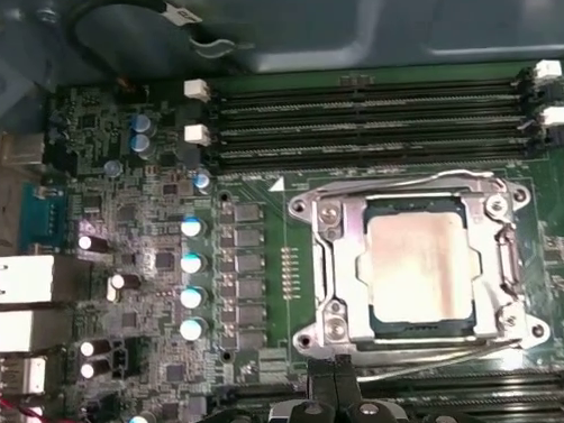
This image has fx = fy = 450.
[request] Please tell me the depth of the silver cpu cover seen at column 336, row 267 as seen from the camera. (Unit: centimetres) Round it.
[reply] 18 centimetres
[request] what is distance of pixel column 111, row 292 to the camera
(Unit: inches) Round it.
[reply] 7 inches
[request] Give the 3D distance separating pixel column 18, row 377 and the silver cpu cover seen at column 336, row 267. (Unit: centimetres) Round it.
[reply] 13 centimetres
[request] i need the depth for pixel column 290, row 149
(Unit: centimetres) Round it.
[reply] 20 centimetres
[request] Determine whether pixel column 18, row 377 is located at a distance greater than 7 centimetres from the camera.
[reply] yes
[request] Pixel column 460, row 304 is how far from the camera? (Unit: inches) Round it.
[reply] 7 inches
